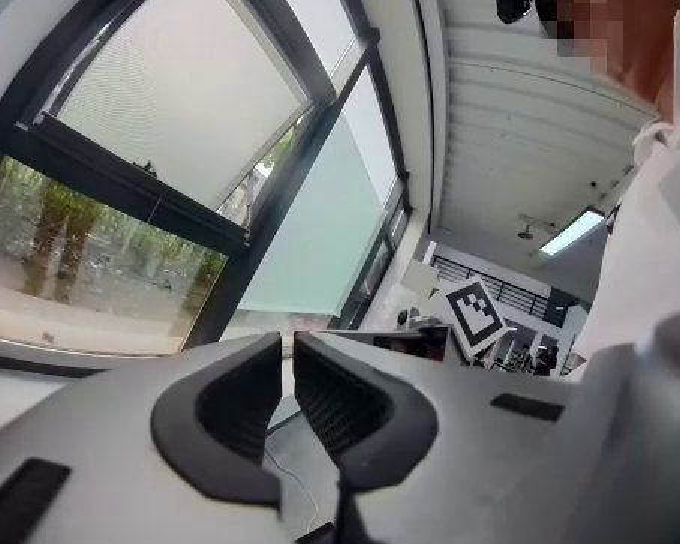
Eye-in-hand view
How far away from the viewer does pixel 445,75 sit, in inches? 48.4 inches
Please tell me the depth of the blind at pixel 183,92 as seen from the camera. (in inches) 20.5 inches
What's the camera's distance to pixel 264,144, in inches? 36.8 inches
